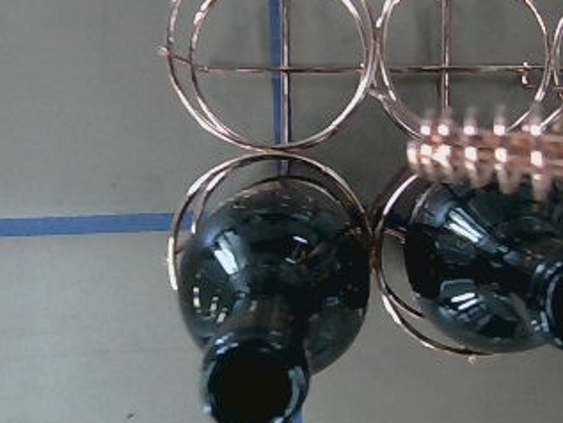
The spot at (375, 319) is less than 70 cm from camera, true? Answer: yes
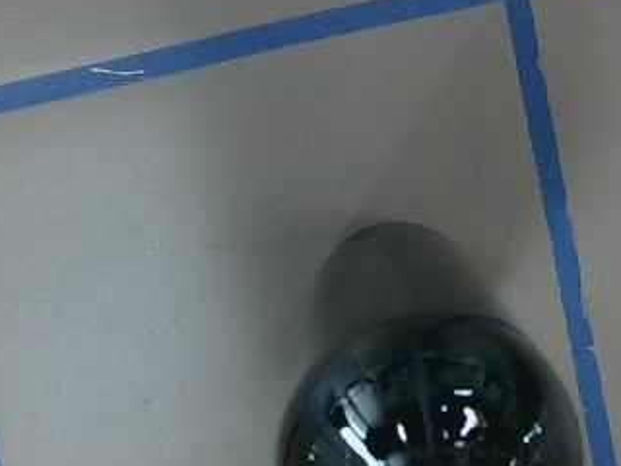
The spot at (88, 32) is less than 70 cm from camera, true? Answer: yes
